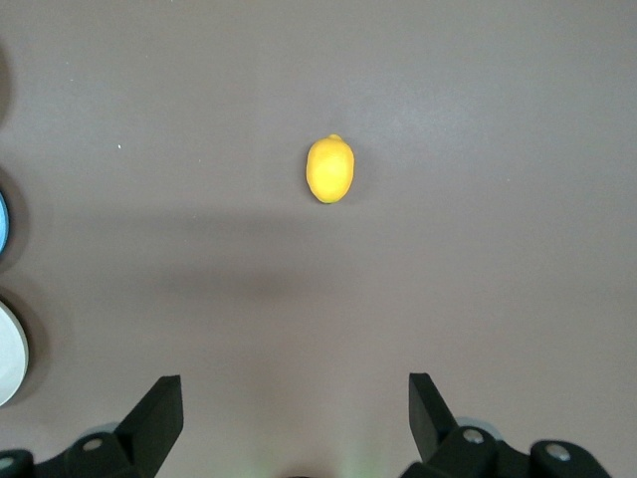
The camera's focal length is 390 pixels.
Query: How far does the point at (259,58) lie from the point of view of this shot? Roughly is fine.
Result: 52 cm
Query: What is the Euclidean distance between the point at (139,163) and the point at (391,198)? Roughly is fine.
Result: 37 cm
Query: Give me the depth of the point at (121,284). Roughly is fine.
Result: 59 cm
Query: How far from the point at (543,70) is the point at (62,338)? Roughly is fine.
Result: 82 cm
Query: Distance of the point at (62,338) from the lens? Roughly is fine.
Result: 62 cm
Query: How far does the point at (139,163) lie from the point of view of this shot? Roughly is fine.
Result: 56 cm
Query: Calculate the distance from the point at (259,58) to the point at (121,284). Roughly is fine.
Result: 40 cm
